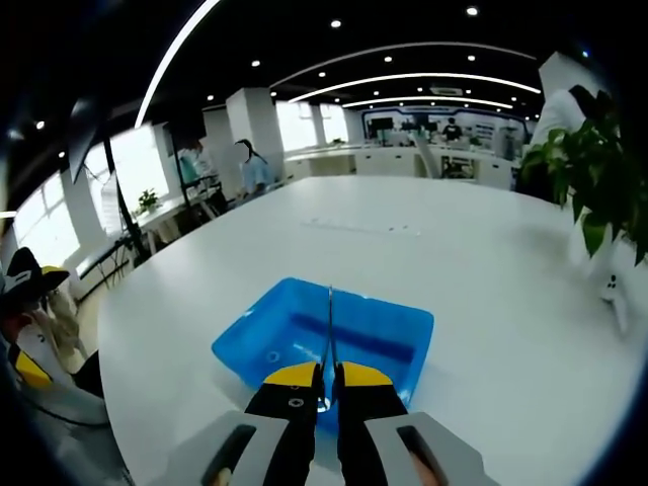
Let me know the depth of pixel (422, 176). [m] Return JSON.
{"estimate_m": 2.453}
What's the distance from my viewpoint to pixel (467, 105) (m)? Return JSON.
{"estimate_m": 3.292}
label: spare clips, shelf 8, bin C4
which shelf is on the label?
The label says shelf 8.
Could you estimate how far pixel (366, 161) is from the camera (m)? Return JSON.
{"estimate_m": 2.463}
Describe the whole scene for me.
A gripper with black, yellow and grey parts reaches over a blue tray on a big white table. Behind it is an open office with a dark ceiling, bright strip lights and a few people at desks. A leafy green plant hangs in from the right.
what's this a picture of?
A wide-angle view of a gripper over a blue tray on a white table in an office.
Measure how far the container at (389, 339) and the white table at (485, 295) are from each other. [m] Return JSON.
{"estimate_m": 0.158}
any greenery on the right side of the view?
Yes, there's a leafy green plant over there.
